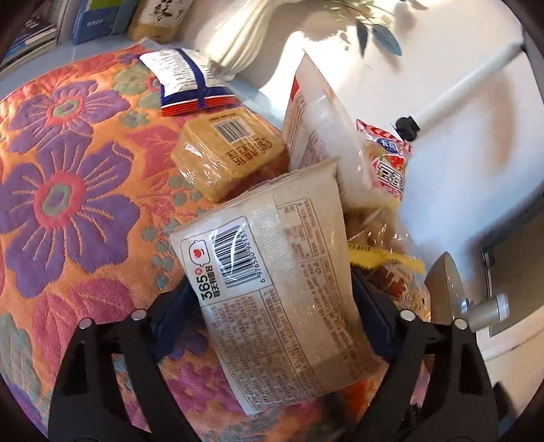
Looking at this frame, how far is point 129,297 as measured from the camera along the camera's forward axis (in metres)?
0.084

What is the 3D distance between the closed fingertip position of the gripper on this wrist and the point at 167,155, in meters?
0.112

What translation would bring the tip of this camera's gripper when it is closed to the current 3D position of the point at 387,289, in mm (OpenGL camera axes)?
(86, -18, 0)

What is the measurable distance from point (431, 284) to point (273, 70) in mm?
422

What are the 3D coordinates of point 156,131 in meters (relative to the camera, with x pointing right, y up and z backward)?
(-0.094, 0.071, -0.142)

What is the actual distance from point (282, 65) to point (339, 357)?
1.211 feet

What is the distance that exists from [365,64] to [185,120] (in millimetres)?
274

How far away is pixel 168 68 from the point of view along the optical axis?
5.72 inches

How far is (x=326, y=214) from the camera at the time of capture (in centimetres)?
8.2

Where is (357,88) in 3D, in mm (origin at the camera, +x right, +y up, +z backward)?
(136, 205, -263)

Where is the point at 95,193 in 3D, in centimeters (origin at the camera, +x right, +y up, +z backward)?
(-10.7, 1.5, -9.3)

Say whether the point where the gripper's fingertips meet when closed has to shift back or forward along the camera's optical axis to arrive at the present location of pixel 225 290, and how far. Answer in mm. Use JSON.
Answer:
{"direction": "back", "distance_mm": 43}

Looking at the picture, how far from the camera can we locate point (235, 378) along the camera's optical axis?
8.0 cm

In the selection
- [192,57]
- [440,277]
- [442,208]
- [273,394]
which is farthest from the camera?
[442,208]

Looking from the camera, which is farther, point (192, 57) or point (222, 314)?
point (192, 57)

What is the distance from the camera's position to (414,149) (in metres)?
0.292

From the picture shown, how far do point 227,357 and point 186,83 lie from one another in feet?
0.693

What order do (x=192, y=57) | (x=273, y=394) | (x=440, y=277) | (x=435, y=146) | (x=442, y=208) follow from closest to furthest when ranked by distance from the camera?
(x=273, y=394), (x=192, y=57), (x=440, y=277), (x=435, y=146), (x=442, y=208)

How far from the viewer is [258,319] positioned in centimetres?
8.4

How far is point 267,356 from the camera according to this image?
8.1 cm

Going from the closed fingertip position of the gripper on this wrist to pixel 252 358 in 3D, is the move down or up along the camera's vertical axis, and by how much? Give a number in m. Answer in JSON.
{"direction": "down", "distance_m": 0.031}

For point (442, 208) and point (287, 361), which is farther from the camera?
point (442, 208)

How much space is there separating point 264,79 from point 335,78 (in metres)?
0.118

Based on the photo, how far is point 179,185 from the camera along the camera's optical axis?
0.438 feet

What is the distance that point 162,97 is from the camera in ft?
0.486

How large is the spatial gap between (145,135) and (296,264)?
146mm
